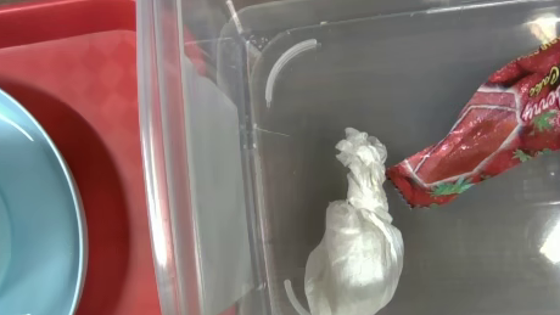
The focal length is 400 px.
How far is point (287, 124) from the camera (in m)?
0.204
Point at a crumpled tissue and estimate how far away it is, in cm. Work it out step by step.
Position in the image: (354, 259)
Opposite edges: (325, 222), (402, 241)
Span in the image = √((402 − 325)² + (241 − 222)²) = 79 px
Physical span ≈ 3.4 cm
Distance from the camera = focal length × physical span / span in the image = 400 × 3.4 / 79 = 17.2 cm
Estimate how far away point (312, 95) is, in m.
0.203
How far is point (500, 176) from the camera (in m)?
0.196
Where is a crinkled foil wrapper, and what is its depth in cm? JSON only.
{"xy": [525, 101], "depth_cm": 18.2}
